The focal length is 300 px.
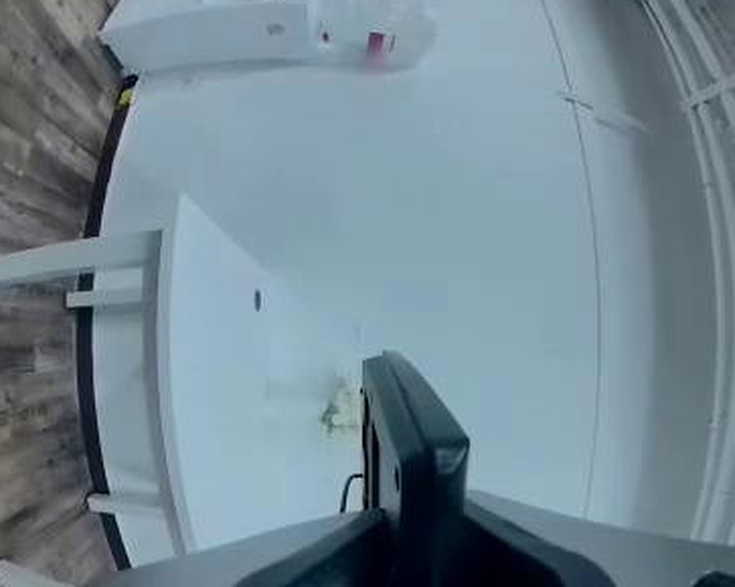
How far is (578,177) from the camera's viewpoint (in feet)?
4.41

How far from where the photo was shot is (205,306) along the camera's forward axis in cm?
59.4

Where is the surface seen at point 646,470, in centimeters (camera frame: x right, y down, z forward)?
(167.6, 102.8, 118.2)

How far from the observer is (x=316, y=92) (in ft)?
4.06

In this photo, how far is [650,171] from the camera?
4.764ft

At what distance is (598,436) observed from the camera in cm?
117.0

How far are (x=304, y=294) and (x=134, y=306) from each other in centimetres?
59.0

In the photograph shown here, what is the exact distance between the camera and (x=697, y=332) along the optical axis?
1351 mm

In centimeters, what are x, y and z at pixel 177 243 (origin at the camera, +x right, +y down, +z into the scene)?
(-31.4, -8.8, 48.2)

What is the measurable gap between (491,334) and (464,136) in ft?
2.93

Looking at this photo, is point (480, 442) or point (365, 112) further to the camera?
point (365, 112)

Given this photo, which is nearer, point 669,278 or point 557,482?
point 557,482

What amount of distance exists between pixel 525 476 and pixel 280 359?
3.865ft

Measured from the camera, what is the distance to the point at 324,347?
43.03 inches

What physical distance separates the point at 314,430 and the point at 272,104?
1309mm

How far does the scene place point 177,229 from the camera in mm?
478
